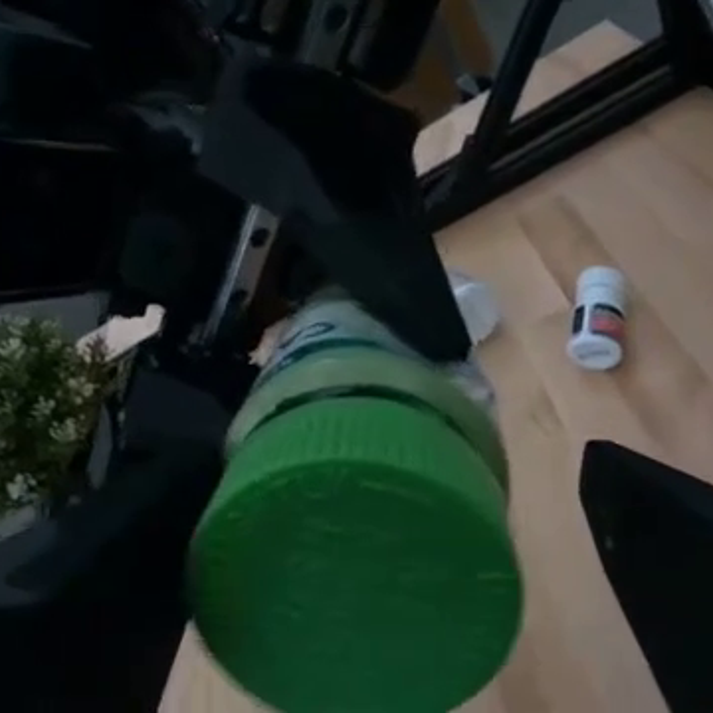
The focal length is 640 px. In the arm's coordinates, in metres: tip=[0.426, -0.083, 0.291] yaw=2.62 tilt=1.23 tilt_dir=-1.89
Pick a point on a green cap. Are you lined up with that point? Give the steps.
Green cap: at (355, 581)
Where the gripper would land, going straight down: (413, 474)
Gap right in the picture ≈ -0.001 m
Gap up in the picture ≈ -0.028 m
Picture right, in the arm's axes = (cos(yaw), sin(yaw)) = (cos(2.62), sin(2.62)) = (-0.867, 0.498)
Picture up, in the arm's axes = (-sin(yaw), cos(yaw)) = (-0.498, -0.867)
Move = gap right × picture right + gap up × picture up = -0.001 × (-0.867, 0.498) + (-0.028) × (-0.498, -0.867) = (0.015, 0.024) m
Target = tip + move = (0.426, -0.083) + (0.015, 0.024) = (0.441, -0.059) m
Distance to move = √(0.015² + 0.024²) = 0.028 m
Lined up (within 0.02 m)? 0.028 ≥ 0.02, so no
